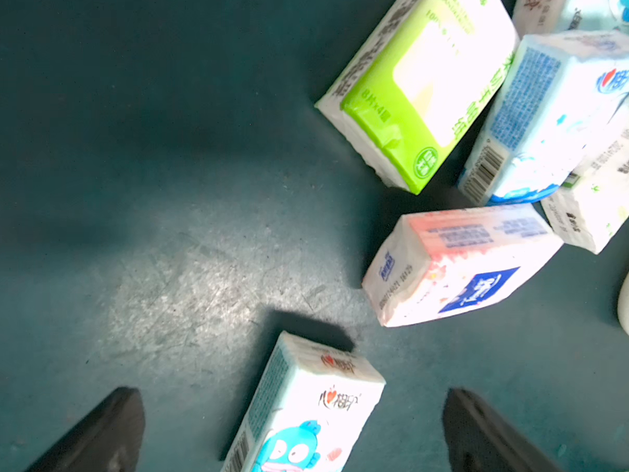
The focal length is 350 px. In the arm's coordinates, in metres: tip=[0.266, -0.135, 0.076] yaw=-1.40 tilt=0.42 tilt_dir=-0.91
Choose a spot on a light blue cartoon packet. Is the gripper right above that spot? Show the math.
Light blue cartoon packet: pixel (315, 399)
Where the gripper would land: (240, 297)
Offset right in the picture ≈ 0.025 m
Offset up in the picture ≈ -0.038 m
Picture right, in the arm's axes = (cos(yaw), sin(yaw)) = (cos(-1.40), sin(-1.40)) = (0.170, -0.985)
Picture up, in the arm's axes = (-sin(yaw), cos(yaw)) = (0.985, 0.170)
Move = offset right * picture right + offset up * picture up = 0.025 * (0.170, -0.985) + (-0.038) * (0.985, 0.170) = (-0.033, -0.031) m
Target = tip + move = (0.266, -0.135) + (-0.033, -0.031) = (0.233, -0.166) m
Length of the move = sqrt((-0.033)^2 + (-0.031)^2) = 0.045 m
Lined up (within 0.02 m)? 0.045 >= 0.02, so no
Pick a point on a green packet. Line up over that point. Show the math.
Green packet: pixel (405, 99)
Where the gripper would land: (240, 297)
Offset right in the picture ≈ 0.056 m
Offset up in the picture ≈ 0.078 m
Picture right, in the arm's axes = (cos(yaw), sin(yaw)) = (cos(-1.40), sin(-1.40)) = (0.170, -0.985)
Picture up, in the arm's axes = (-sin(yaw), cos(yaw)) = (0.985, 0.170)
Move = offset right * picture right + offset up * picture up = 0.056 * (0.170, -0.985) + 0.078 * (0.985, 0.170) = (0.086, -0.042) m
Target = tip + move = (0.266, -0.135) + (0.086, -0.042) = (0.352, -0.177) m
Length of the move = sqrt(0.086^2 + (-0.042)^2) = 0.096 m
Lined up already (within 0.02 m)? 0.096 >= 0.02, so no
